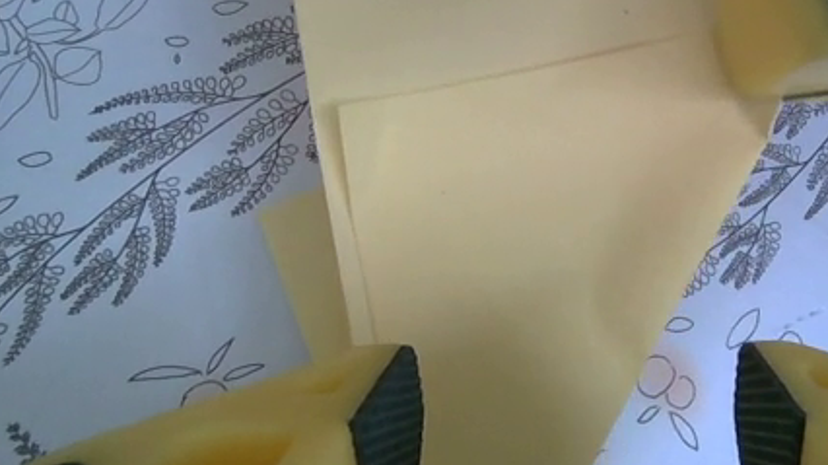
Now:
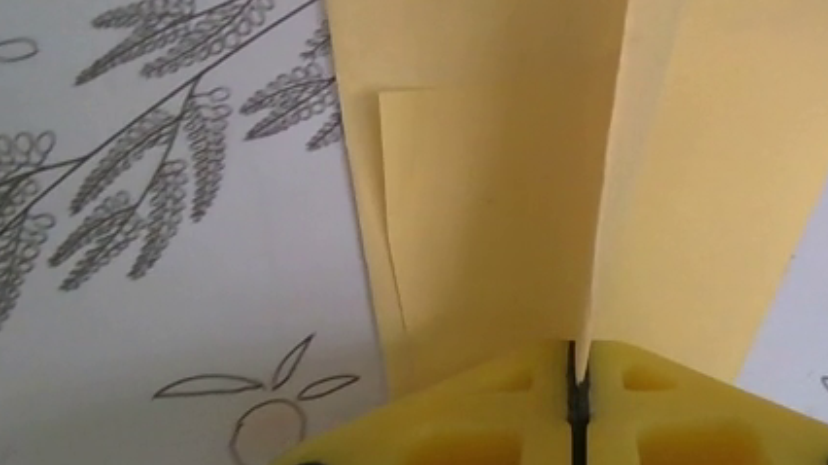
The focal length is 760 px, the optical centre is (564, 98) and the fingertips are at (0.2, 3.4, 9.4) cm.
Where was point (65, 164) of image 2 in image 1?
[70, 232]
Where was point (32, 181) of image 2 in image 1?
[49, 245]
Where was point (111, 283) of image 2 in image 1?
[101, 308]
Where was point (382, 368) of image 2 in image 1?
[303, 350]
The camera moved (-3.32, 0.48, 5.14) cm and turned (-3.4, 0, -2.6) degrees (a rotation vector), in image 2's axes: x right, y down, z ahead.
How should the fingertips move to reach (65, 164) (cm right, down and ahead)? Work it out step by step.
Match in image 1: (70, 232)
Lens distortion: small
With the camera's turn undone = (70, 232) rotated by (3.4, 0, 2.6) degrees = (69, 164)
Disparity in x = 69 − 65 = 4 px, too small to triangulate
Estimated depth ≈ 9.3 cm
Right of the camera = (x − centre x) × depth / focal length = (65 − 564) × 9.3 / 760 = -6.1 cm
Down from the camera = (y − centre y) × depth / focal length = (164 − 98) × 9.3 / 760 = 0.8 cm
Offset = (right, down, depth) − fingertips = (-6.1, 0.8, 9.3) − (0.2, 3.4, 9.4) = (-6.3, -2.6, -0.1) cm
Would the fingertips close on that exact spot? no
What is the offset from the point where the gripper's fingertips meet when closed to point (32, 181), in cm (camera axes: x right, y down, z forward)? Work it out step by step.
Match in image 1: (49, 245)
Lens distortion: small, but the point shifts too little to triangulate reliably
Estimated depth ≈ 9.2 cm
Right of the camera = (x − centre x) × depth / focal length = (32 − 564) × 9.2 / 760 = -6.4 cm
Down from the camera = (y − centre y) × depth / focal length = (181 − 98) × 9.2 / 760 = 1.0 cm
Offset = (right, down, depth) − fingertips = (-6.4, 1.0, 9.2) − (0.2, 3.4, 9.4) = (-6.6, -2.4, -0.2) cm
Would the fingertips close on that exact spot? no
